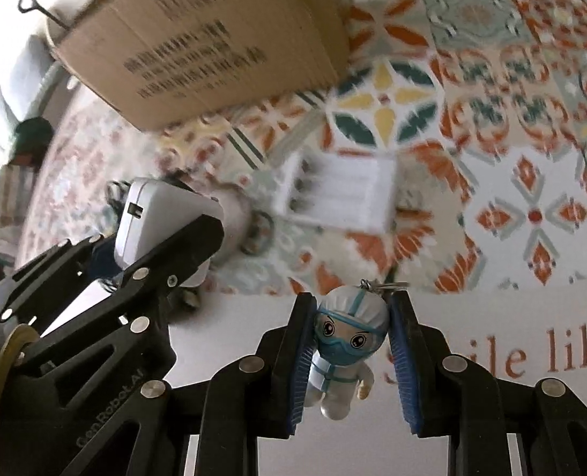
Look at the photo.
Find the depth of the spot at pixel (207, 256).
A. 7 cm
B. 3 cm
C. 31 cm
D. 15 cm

D

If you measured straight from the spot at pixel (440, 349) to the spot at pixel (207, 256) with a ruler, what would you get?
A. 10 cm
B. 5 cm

A

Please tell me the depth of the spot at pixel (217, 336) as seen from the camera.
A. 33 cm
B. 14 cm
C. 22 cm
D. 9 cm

C

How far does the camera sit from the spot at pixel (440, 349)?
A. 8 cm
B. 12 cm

A

